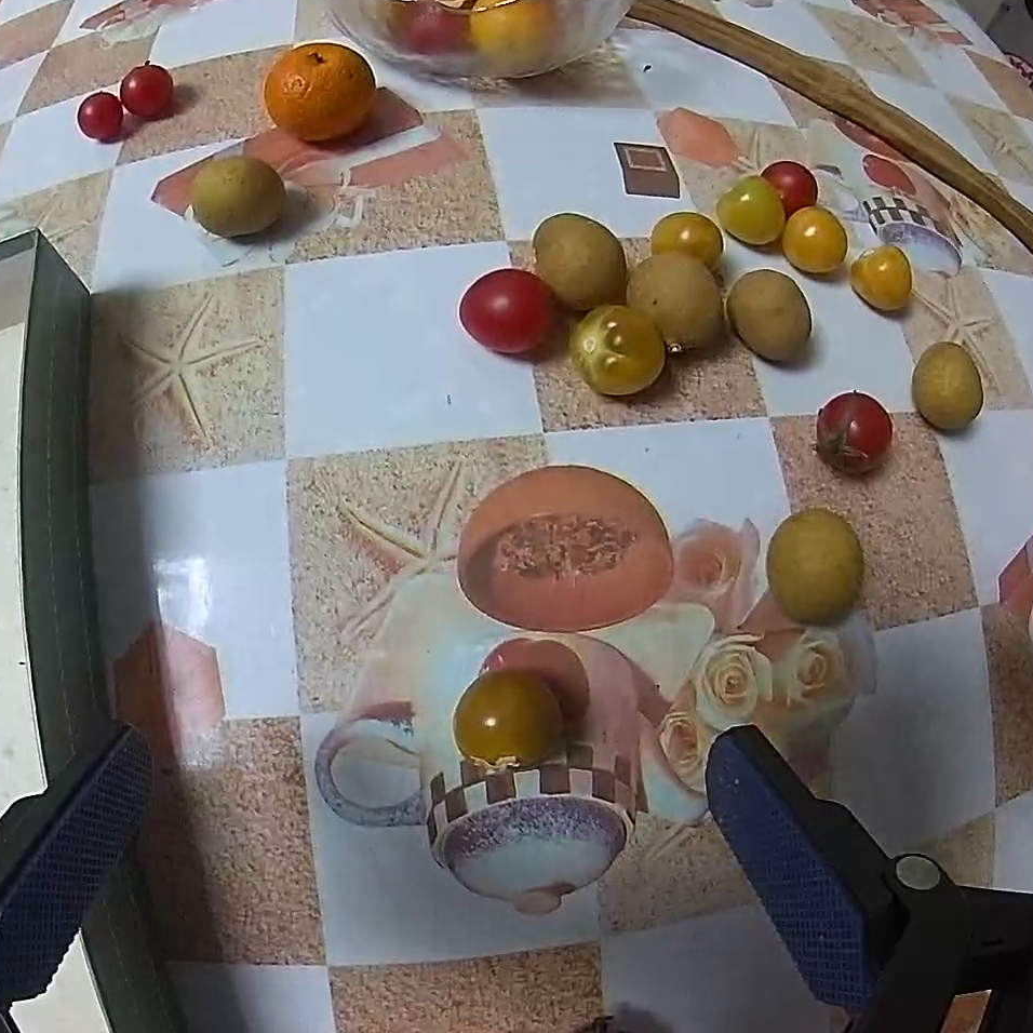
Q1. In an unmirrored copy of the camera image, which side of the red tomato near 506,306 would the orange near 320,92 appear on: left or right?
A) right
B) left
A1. B

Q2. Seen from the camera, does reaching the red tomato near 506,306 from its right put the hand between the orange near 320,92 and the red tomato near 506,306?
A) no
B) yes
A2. A

